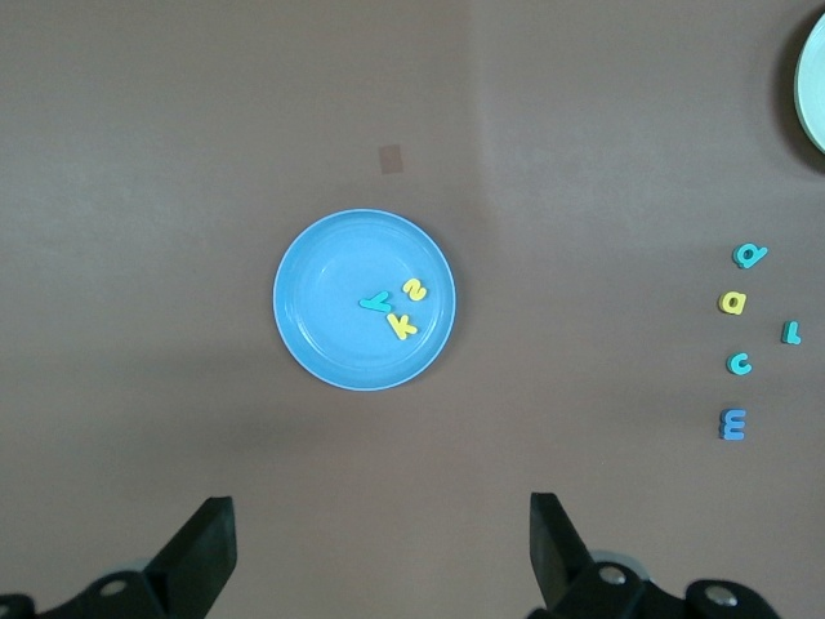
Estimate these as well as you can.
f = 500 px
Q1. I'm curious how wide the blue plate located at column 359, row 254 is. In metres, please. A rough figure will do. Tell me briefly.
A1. About 0.20 m across.

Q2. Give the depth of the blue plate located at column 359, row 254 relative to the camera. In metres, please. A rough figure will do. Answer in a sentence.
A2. It's roughly 0.56 m from the lens.

